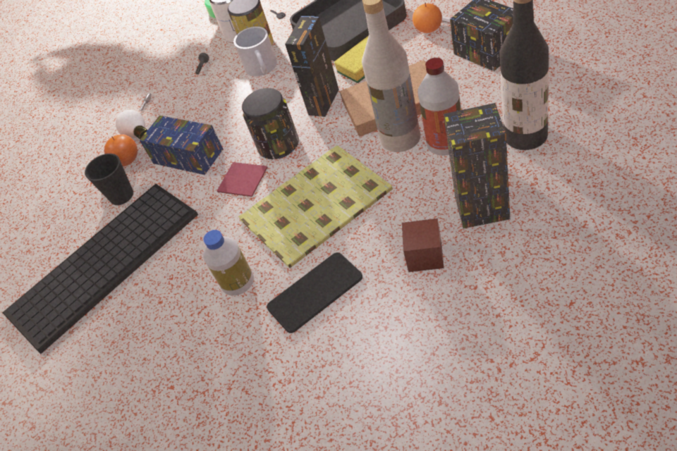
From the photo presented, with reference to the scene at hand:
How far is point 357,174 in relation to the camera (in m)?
1.288

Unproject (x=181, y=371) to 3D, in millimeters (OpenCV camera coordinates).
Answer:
(-245, 227, 1117)

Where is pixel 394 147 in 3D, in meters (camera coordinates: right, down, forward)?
(0.102, -0.142, 1.308)

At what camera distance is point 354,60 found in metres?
1.466

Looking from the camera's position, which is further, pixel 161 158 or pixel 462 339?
pixel 161 158

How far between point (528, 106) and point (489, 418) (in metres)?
0.513

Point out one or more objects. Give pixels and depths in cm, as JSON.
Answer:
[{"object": "bottle", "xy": [227, 263], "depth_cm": 112.5}, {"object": "mug", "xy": [257, 55], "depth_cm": 148.8}]

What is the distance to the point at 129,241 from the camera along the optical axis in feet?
4.262

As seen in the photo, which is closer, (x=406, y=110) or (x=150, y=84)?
(x=406, y=110)

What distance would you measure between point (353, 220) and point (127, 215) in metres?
0.433

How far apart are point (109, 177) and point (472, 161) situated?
2.211 feet

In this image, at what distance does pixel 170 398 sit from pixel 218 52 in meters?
0.858

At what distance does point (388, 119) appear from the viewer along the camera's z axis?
125.5 centimetres

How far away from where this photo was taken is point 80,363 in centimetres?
116.8

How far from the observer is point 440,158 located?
4.206 ft

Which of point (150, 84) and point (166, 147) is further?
point (150, 84)

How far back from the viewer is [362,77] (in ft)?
4.801

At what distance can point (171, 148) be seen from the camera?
136.2 centimetres
